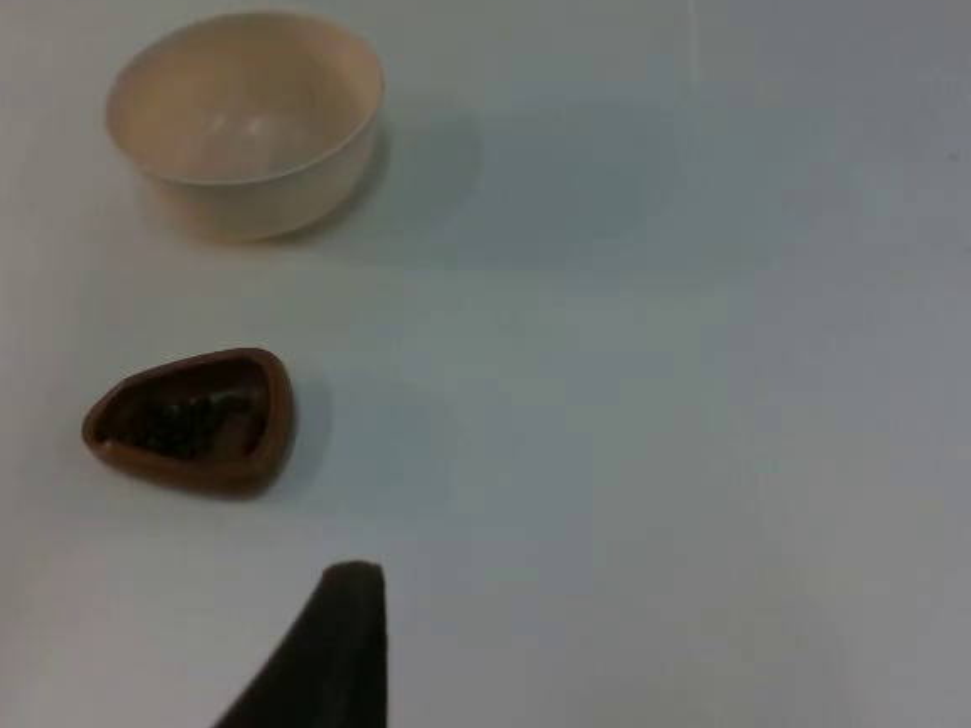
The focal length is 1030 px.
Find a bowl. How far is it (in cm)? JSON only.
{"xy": [245, 114], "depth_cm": 60.8}
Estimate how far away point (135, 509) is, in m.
0.46
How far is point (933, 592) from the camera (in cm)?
41.0
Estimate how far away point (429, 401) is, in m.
0.49
